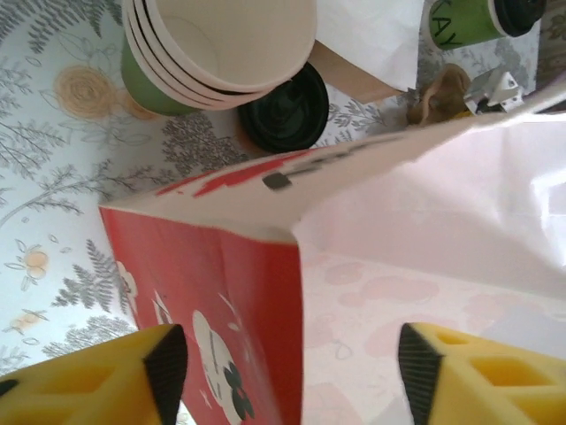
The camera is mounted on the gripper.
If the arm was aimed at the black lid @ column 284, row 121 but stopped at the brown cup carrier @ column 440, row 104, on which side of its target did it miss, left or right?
right

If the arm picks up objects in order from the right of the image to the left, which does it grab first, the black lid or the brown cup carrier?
the brown cup carrier

